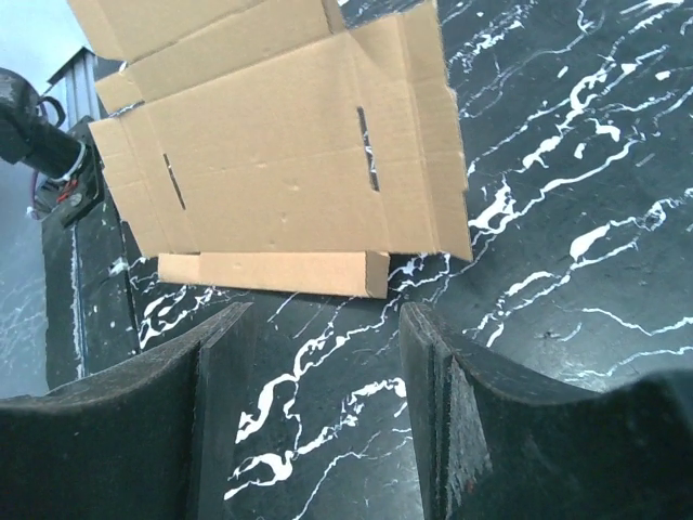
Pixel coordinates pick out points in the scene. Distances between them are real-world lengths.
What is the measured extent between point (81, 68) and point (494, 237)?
79.3 centimetres

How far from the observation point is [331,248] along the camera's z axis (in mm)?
287

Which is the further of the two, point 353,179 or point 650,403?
point 353,179

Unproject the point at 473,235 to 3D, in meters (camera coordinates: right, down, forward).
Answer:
(0.084, -0.019, 0.282)

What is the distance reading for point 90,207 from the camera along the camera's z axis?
53.0 cm

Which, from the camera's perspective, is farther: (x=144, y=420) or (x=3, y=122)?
(x=3, y=122)

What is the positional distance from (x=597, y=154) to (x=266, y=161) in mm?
211

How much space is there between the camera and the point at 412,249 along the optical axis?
25.6 centimetres

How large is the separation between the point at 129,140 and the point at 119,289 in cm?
17.2

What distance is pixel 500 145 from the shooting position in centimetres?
29.9

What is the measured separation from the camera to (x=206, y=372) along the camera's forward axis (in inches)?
3.99

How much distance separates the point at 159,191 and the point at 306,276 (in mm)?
151

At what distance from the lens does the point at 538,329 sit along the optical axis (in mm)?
242

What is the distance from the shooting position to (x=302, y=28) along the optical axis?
23.2 centimetres

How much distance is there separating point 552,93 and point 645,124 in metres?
0.06

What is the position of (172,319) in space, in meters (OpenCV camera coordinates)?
(-0.157, 0.050, 0.383)

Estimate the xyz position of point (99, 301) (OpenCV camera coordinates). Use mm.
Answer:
(-263, 40, 447)

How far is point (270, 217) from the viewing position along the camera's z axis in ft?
0.99

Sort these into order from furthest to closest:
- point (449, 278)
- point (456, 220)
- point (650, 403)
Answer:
1. point (449, 278)
2. point (456, 220)
3. point (650, 403)

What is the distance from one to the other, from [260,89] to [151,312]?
0.805 feet

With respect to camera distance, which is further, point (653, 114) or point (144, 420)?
point (653, 114)

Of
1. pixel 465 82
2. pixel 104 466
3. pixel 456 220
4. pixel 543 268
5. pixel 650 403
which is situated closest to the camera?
pixel 650 403

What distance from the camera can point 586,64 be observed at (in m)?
0.29
